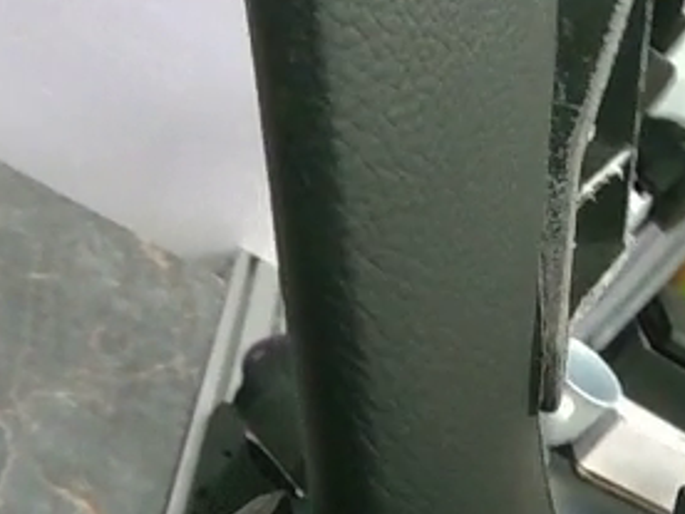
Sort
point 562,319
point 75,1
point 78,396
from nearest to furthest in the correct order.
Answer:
point 562,319
point 78,396
point 75,1

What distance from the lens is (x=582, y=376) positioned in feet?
2.689

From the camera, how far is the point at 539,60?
112mm

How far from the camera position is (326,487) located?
0.109 metres

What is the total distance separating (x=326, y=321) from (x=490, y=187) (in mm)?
24

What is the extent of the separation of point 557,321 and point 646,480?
769 mm

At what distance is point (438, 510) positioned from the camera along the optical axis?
0.111 meters

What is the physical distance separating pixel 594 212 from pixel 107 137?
2.003ft

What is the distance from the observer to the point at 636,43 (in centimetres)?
19.7

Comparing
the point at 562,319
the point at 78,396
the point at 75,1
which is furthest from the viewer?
the point at 75,1

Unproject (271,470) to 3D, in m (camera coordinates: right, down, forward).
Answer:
(-0.038, 0.117, 0.536)

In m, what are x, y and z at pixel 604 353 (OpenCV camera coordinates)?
(0.234, 0.086, 0.849)

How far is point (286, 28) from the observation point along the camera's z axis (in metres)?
0.096

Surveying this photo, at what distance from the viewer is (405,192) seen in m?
0.102

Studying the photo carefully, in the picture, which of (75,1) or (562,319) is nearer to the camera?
(562,319)

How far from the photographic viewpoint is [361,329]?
0.337 feet

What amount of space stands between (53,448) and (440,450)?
502 millimetres

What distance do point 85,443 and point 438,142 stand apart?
52.5 cm

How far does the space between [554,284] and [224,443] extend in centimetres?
47.0

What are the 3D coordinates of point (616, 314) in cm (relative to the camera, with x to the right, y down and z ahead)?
(23.9, 4.9, 83.0)

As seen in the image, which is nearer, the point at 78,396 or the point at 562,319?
the point at 562,319

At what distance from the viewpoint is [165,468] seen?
1.995 ft
